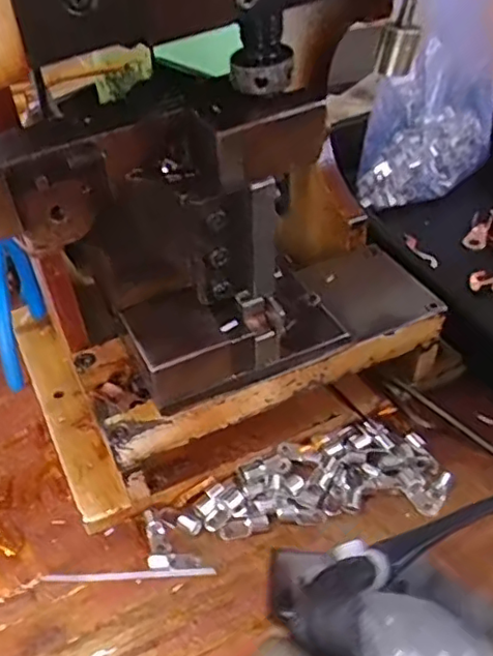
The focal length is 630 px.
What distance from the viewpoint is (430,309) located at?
432mm

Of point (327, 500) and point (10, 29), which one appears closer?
point (10, 29)

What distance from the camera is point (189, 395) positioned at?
1.216 ft

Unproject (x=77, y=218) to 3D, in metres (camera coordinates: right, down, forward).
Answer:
(-0.086, -0.055, 0.318)

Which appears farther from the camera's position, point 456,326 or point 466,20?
point 466,20

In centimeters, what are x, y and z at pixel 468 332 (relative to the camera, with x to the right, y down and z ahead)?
(15.7, 0.5, 46.6)

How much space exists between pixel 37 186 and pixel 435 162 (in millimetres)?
496

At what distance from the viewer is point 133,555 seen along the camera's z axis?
1.287ft

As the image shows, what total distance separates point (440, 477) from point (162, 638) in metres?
0.207

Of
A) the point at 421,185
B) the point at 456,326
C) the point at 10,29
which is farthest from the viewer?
the point at 421,185

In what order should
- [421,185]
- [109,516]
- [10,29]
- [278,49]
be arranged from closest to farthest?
[10,29], [278,49], [109,516], [421,185]

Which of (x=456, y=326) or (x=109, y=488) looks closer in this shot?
(x=109, y=488)

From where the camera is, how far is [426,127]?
67.7cm

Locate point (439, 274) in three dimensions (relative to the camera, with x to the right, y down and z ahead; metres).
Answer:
(0.173, -0.046, 0.593)

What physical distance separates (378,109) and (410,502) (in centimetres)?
41.9

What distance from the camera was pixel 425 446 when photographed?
17.22 inches

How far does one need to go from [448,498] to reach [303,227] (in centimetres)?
24.8

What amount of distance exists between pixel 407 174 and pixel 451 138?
0.197ft

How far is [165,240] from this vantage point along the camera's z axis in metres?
0.315

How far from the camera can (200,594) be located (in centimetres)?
37.4

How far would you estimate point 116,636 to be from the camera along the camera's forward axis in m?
0.355

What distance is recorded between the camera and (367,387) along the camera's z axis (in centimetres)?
47.2

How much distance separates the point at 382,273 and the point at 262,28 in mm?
219
